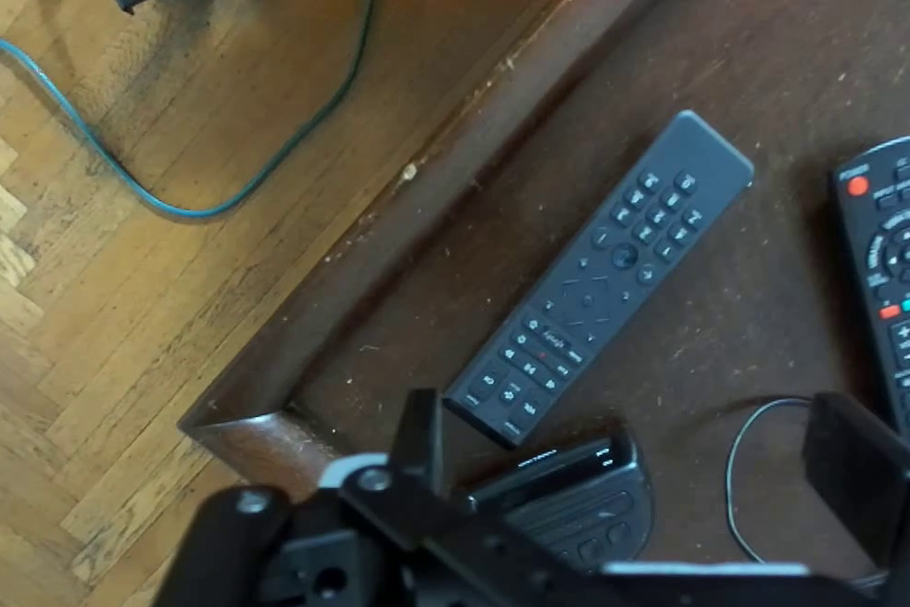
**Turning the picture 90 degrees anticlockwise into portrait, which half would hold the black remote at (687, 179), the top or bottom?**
Top.

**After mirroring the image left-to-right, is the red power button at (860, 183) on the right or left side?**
Left.

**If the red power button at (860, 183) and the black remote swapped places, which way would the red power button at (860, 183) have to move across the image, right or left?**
Left.

